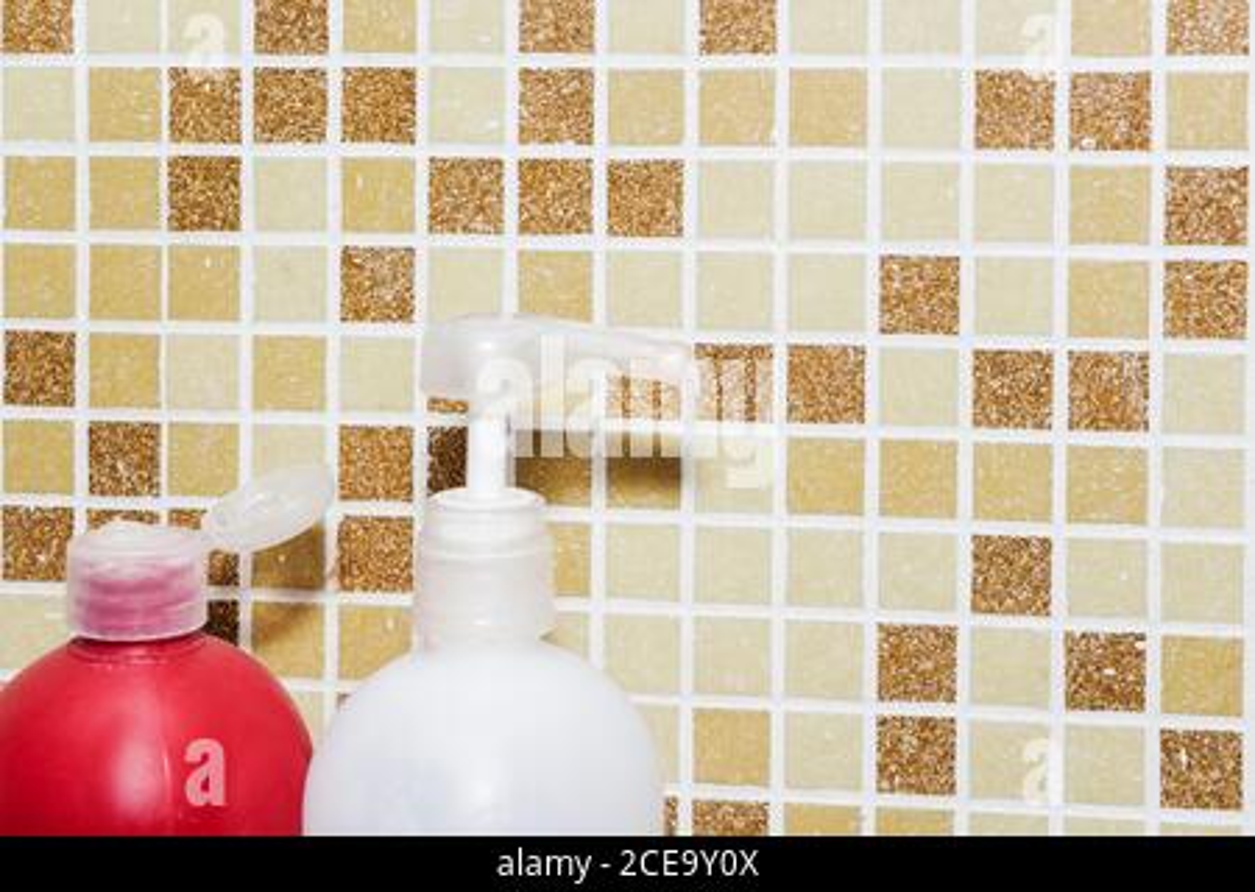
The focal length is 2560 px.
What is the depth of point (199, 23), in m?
0.65
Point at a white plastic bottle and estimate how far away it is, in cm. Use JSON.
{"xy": [489, 645], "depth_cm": 56.4}
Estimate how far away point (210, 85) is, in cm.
64.9
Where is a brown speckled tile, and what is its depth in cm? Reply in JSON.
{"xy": [1105, 673], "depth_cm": 63.6}
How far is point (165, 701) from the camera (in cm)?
57.2
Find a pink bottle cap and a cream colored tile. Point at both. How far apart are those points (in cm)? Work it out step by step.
Pink bottle cap: at (177, 558), depth: about 58.2 cm
Cream colored tile: at (1203, 489), depth: about 63.2 cm
Offset in the image plane: about 24.5 cm
Depth offset = 63.2 - 58.2 = 5.0 cm
Straight-line distance = sqrt(offset in the image plane^2 + depth offset^2) = sqrt(24.5^2 + 5.0^2) = 25.0 cm
